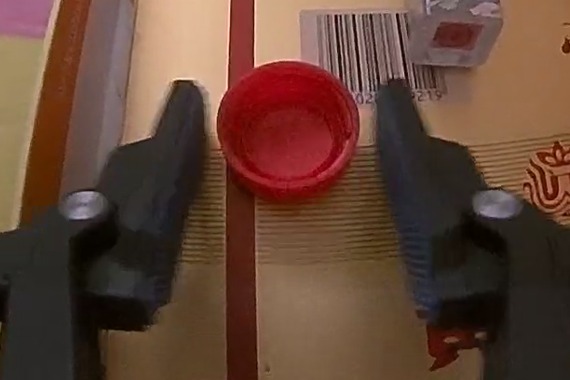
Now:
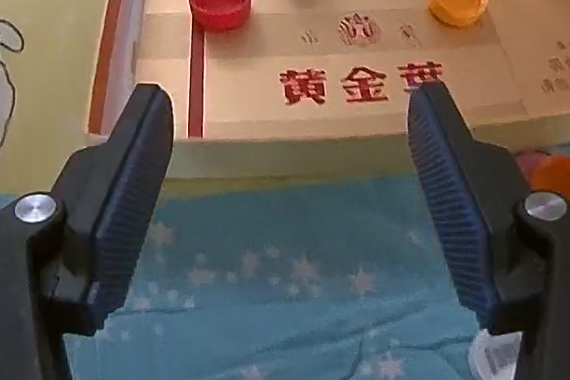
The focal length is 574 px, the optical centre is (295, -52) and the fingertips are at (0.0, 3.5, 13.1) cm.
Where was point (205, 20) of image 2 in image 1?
[256, 187]
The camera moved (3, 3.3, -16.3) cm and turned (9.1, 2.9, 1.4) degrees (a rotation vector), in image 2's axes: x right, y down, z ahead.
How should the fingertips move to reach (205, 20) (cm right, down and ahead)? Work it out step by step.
In image 1: (256, 187)
Lens distortion: large, but it has little effect on this depth
With the camera's turn undone = (256, 187) rotated by (-9.1, -2.9, -1.4) degrees = (230, 305)
Disparity in y = 305 - 20 = 285 px
Pixels from centre = 305 - (-52) = 357 px
Depth = (focal length * move down - pixels from centre * move ahead) / disparity = (574 * 3.3 - 357 * (-16.3)) / 285 = (1894.2 - (-5819.1)) / 285 = 7713.3 / 285 = 27.1 cm
Right of the camera = (x - centre x) * depth / focal length = (205 - 295) * 27.1 / 574 = -4.2 cm
Down from the camera = (y - centre y) * depth / focal length = (20 - (-52)) * 27.1 / 574 = 3.4 cm
From the fingertips = (right, down, depth) - fingertips = (-4.2, 3.4, 27.1) - (0.0, 3.5, 13.1) = (-4.2, -0.1, 14.0) cm
Between the fingers? no
